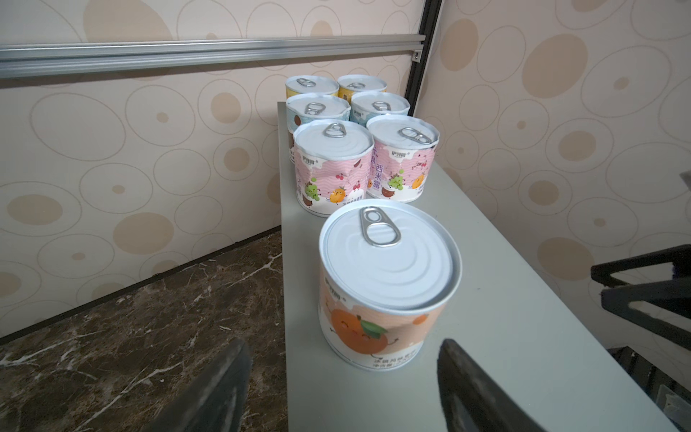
Which one is closer to the lens, the surface at column 537, row 256 or the surface at column 390, row 109, in this image?
(A) the surface at column 390, row 109
(B) the surface at column 537, row 256
A
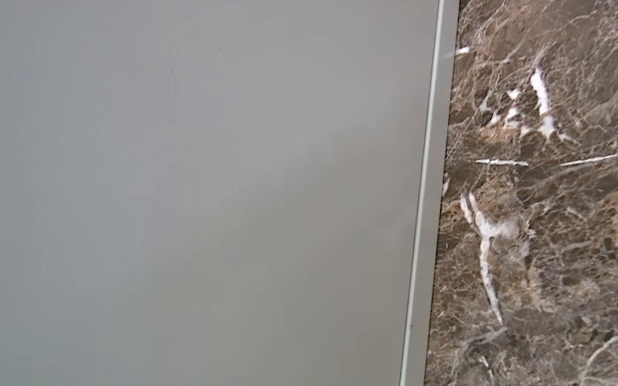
Which one is closer to the lens, the surface at column 560, row 109 or the surface at column 613, row 252, in this image?
(A) the surface at column 560, row 109
(B) the surface at column 613, row 252
B
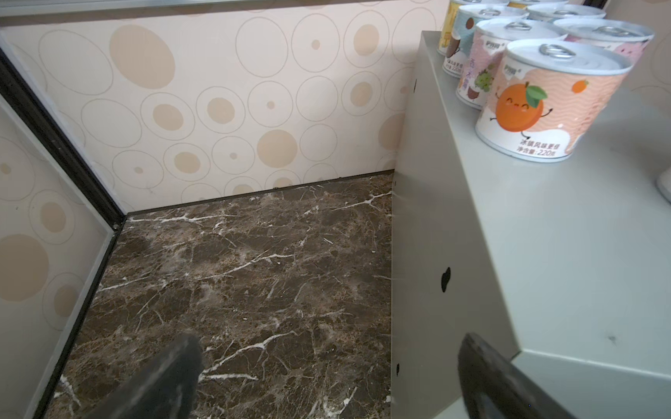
Which one is closer to the lens, the surface at column 24, row 215 or the surface at column 549, row 227, in this image?
(A) the surface at column 549, row 227
(B) the surface at column 24, row 215
A
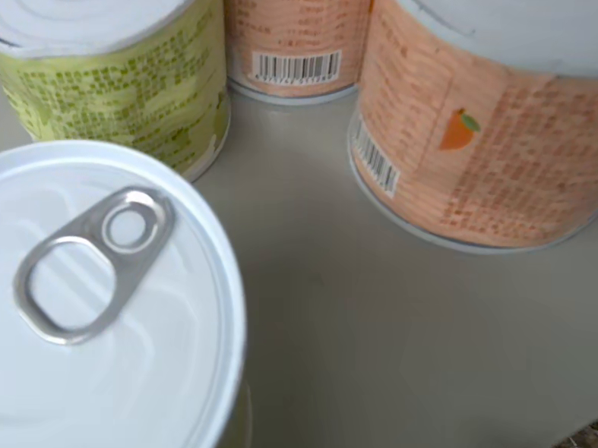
Which one is closer to the lens, the surface at column 80, row 78 or the surface at column 53, row 327, in this image?
(A) the surface at column 80, row 78
(B) the surface at column 53, row 327
B
